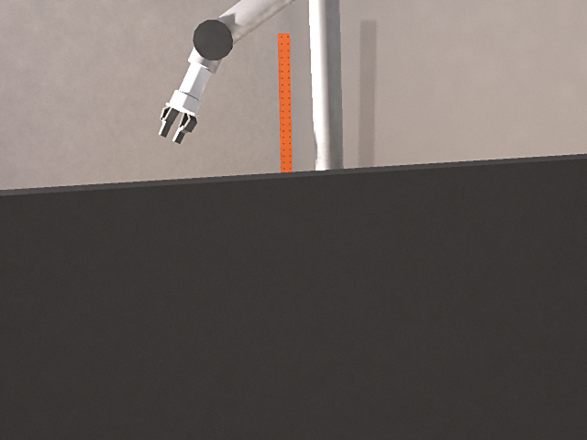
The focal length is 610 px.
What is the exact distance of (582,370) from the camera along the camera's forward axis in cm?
61.7

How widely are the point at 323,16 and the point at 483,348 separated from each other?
0.980 metres

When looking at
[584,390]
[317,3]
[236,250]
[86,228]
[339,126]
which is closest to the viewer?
[86,228]

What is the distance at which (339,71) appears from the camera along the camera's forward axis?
1.417 meters

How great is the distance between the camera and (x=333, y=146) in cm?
145.1

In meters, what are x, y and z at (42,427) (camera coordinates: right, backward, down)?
(-0.209, -0.509, 0.173)

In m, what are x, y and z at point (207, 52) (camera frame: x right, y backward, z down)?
(-0.198, -1.409, -0.387)

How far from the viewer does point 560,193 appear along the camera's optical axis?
0.553 meters

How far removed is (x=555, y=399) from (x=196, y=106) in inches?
41.65

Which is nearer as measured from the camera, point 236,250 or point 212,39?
point 236,250

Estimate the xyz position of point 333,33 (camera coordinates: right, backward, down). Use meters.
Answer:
(0.090, -1.379, -0.422)

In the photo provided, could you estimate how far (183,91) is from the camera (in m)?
1.428

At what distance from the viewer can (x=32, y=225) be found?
46.1 centimetres

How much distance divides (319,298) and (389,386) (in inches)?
4.65

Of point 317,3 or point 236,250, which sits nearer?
point 236,250

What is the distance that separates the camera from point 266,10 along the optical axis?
54.51 inches

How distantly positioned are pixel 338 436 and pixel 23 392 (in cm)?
28.2

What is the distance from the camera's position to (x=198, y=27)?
139.2 centimetres

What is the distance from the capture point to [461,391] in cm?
59.2

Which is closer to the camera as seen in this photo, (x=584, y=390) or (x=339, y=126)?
(x=584, y=390)

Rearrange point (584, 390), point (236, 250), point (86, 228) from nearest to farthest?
point (86, 228) < point (236, 250) < point (584, 390)

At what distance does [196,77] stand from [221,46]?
92 millimetres

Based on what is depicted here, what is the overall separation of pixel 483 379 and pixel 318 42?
3.207 feet
